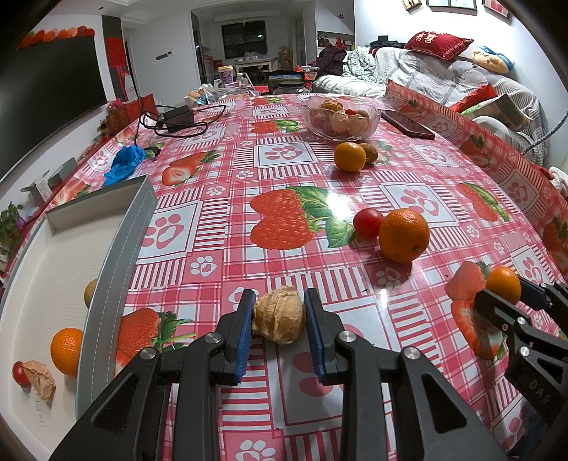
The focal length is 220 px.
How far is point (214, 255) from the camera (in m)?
0.155
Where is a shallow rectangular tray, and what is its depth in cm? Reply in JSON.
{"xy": [117, 270], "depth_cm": 12.5}
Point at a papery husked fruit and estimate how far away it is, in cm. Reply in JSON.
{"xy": [279, 315], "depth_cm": 9.6}
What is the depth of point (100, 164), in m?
0.317
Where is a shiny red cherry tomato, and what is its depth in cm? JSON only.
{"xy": [368, 222], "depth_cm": 14.7}
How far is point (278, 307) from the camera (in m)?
0.098
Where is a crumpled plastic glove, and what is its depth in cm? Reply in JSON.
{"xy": [124, 161], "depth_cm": 28.4}
